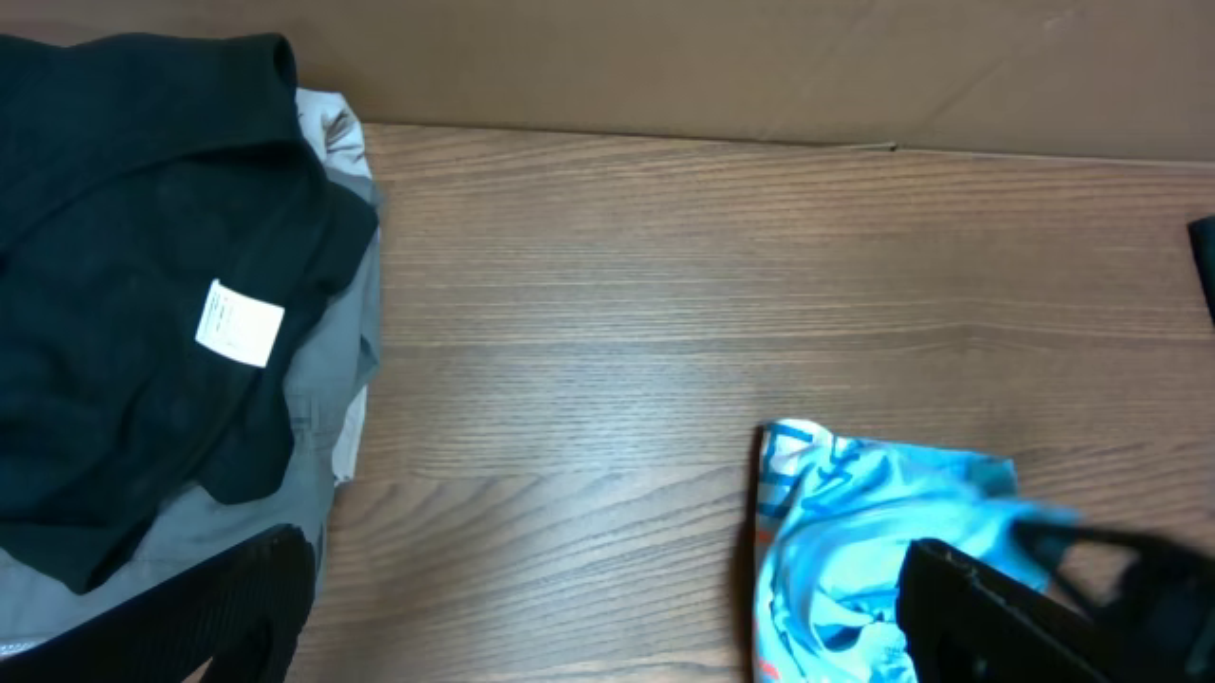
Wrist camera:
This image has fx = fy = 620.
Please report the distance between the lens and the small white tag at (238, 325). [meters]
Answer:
Approximately 0.247 m
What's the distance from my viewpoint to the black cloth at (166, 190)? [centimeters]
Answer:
Approximately 25.5 cm
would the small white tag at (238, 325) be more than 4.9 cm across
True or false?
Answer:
False
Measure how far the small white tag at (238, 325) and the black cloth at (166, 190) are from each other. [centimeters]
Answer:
Approximately 6.7 cm
